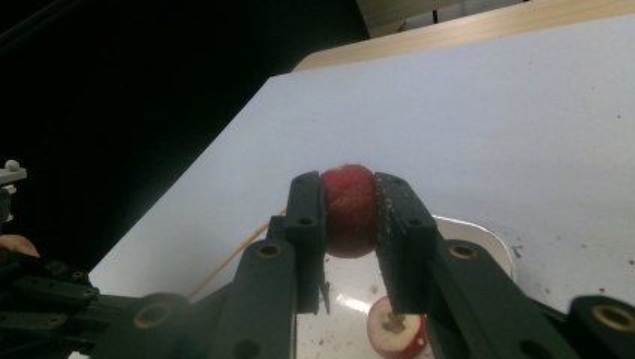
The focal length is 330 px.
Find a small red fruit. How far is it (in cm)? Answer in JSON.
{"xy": [349, 183], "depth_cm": 9.9}
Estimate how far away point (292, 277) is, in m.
0.06
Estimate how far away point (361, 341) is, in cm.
18.5
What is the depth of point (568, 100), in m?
0.22
